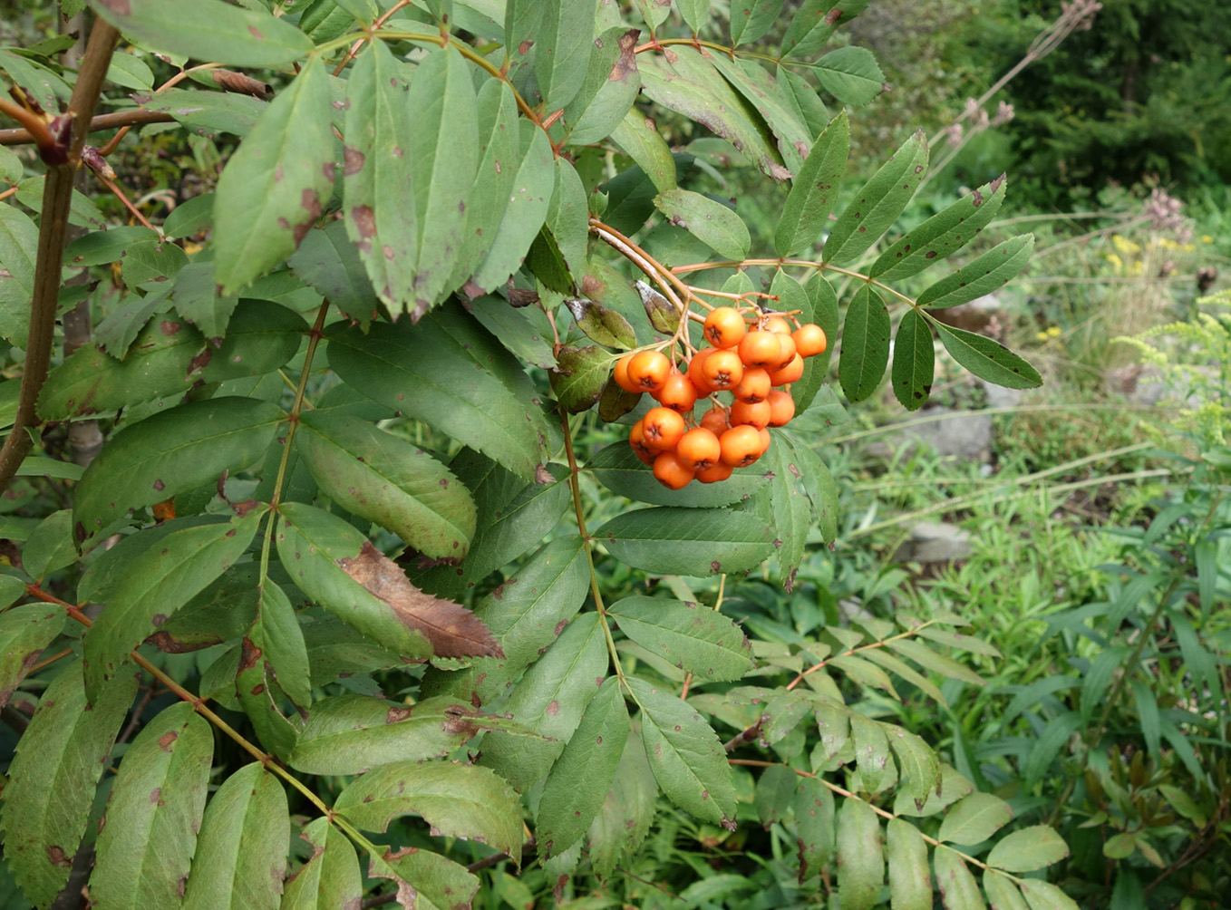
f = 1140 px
A grasp on the orange berry cluster @ column 711, row 376 requires a jaw opening of about 42 millimeters.
A string stretched from the orange berry cluster @ column 711, row 376 to the green leaf @ column 275, row 182 would measure 130 millimeters.
The object referred to as the orange berry cluster @ column 711, row 376 is roughly 62 millimeters long.
Measured from the camera, the closer of the orange berry cluster @ column 711, row 376 and the green leaf @ column 275, row 182 is the green leaf.
